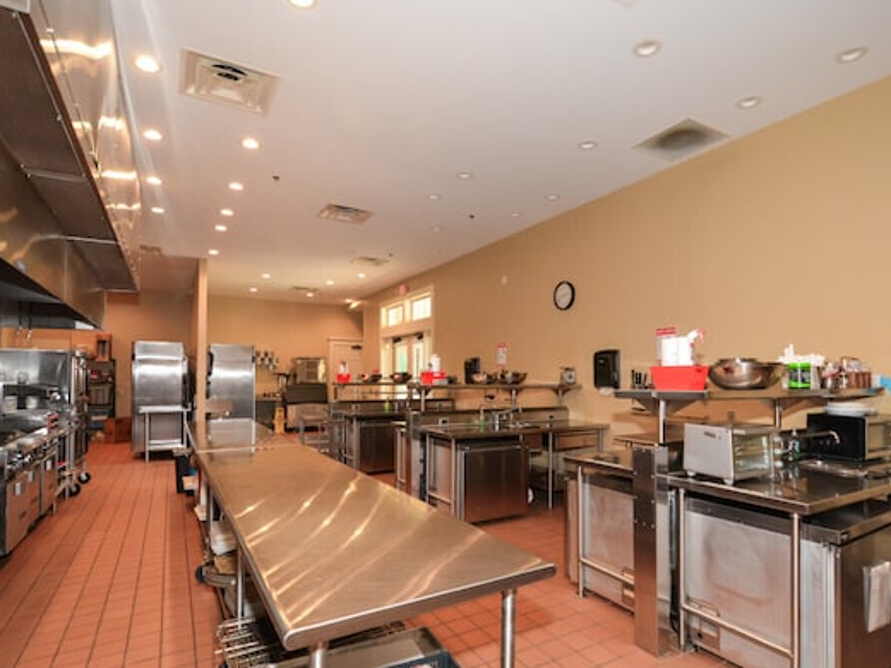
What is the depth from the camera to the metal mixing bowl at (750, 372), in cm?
246.7
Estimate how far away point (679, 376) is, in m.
2.359
